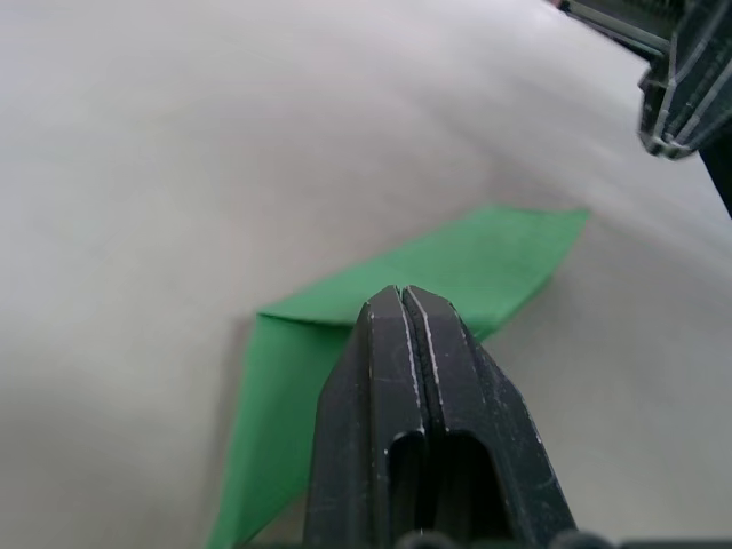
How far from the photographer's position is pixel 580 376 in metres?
0.120

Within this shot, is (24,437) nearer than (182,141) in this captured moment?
Yes

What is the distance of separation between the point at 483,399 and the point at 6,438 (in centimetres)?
7.6

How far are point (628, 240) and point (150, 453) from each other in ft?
0.620

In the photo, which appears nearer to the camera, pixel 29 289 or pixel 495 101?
pixel 29 289

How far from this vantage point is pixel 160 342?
0.092 meters

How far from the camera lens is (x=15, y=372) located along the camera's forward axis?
0.260ft

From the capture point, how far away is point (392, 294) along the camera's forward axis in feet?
0.294

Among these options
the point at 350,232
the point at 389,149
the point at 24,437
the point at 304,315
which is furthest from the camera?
the point at 389,149

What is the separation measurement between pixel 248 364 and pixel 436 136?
0.136m

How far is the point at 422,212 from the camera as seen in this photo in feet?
0.494

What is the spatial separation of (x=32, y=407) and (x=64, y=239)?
4.0 centimetres

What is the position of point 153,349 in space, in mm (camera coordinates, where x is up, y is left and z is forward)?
(-15, 43, 90)

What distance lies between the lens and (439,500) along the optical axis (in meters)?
0.060

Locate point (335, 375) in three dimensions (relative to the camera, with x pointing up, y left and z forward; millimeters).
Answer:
(-15, 5, 67)

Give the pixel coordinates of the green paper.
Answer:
(456, 269)

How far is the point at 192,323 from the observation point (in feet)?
0.317

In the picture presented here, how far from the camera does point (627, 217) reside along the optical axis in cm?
20.2
